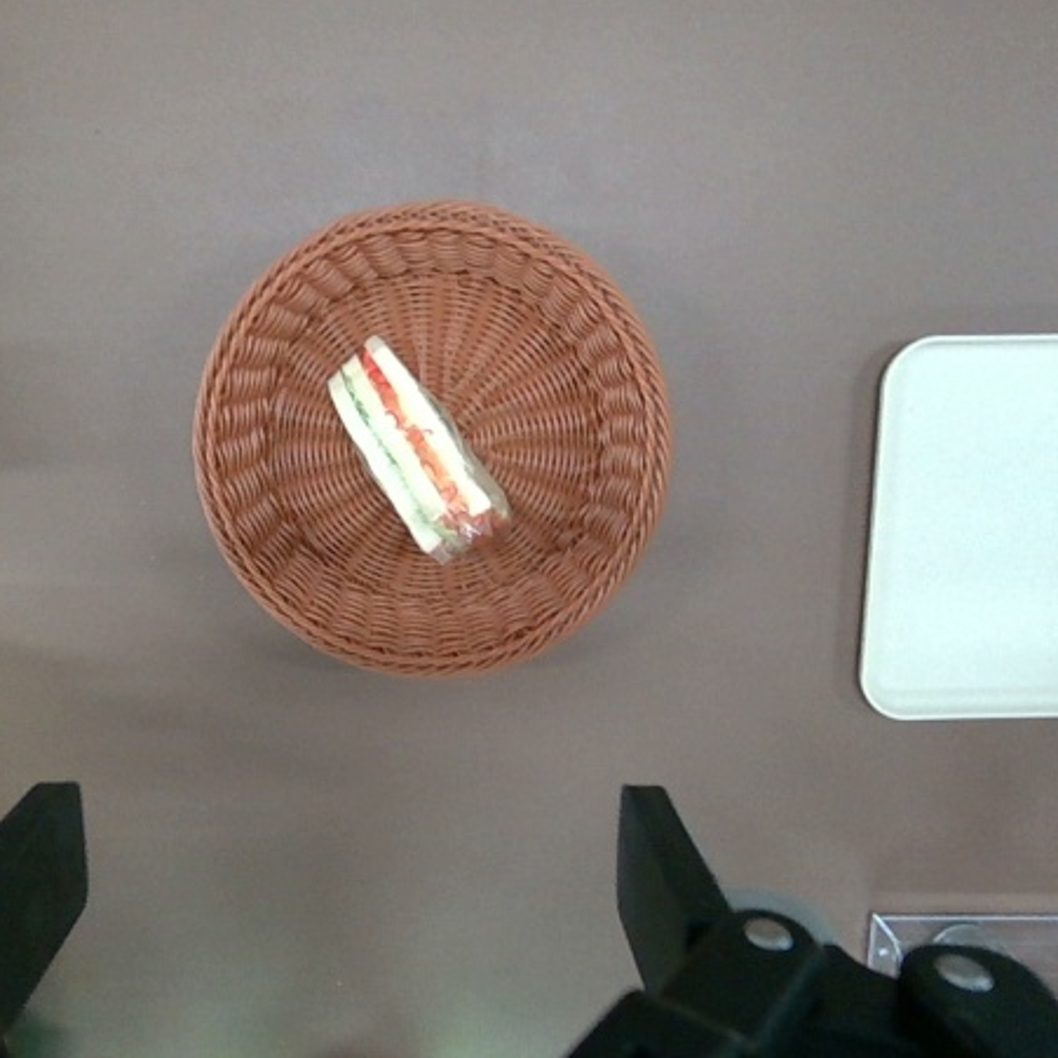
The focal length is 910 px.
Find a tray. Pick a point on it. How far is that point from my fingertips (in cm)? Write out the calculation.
Where the fingertips would meet: pixel (358, 798), depth: about 16.3 cm
Tray: pixel (1026, 524), depth: about 61.6 cm
Ahead = object depth - fingertip depth = 61.6 - 16.3 = 45.3 cm
Right of the fingertips: about 42.1 cm
Down from the fingertips: about -4.1 cm
Total distance = sqrt(ahead^2 + right^2 + down^2) = sqrt(45.3^2 + 42.1^2 + (-4.1)^2) = 62.0 cm
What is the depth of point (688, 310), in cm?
59.5
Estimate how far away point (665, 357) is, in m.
0.600
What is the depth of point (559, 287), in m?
0.553
